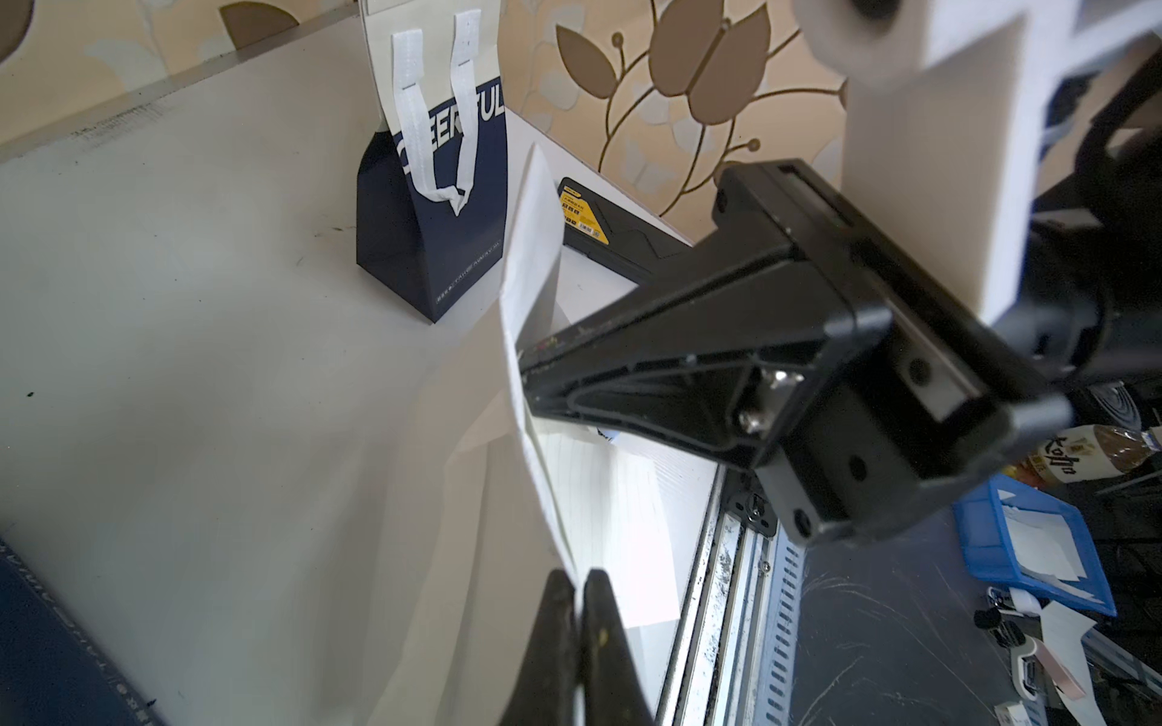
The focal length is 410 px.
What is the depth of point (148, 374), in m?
0.315
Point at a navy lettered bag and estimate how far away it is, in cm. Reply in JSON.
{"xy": [433, 170], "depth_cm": 30.9}
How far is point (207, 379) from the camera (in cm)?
32.7
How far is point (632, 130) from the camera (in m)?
0.626
